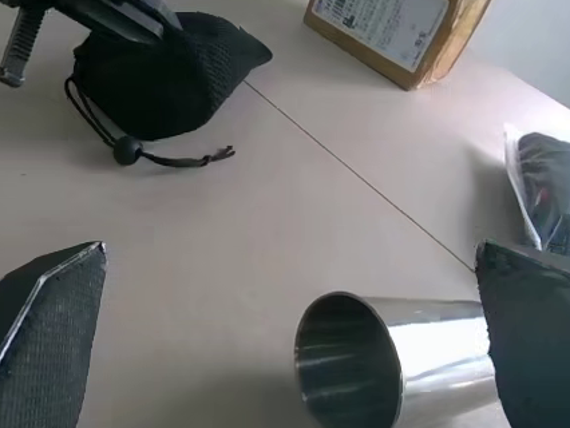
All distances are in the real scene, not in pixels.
Query: how far away is the spot at pixel (379, 67) from the spot at pixel (228, 222)
Result: Looks like 0.265 m.
Query: Work out how far the black drawstring pouch seen at (162, 71) is from the camera's viewpoint.
Result: Its depth is about 0.283 m.
Query: what is distance of the spot at pixel (301, 401) to the camera
Result: Approximately 0.212 m.
Query: Tell me the distance from the viewpoint to the spot at pixel (392, 40).
Result: Roughly 0.456 m.
Query: From the camera's point of view, is the spot at pixel (26, 24) more than 0.2 m away?
Result: Yes
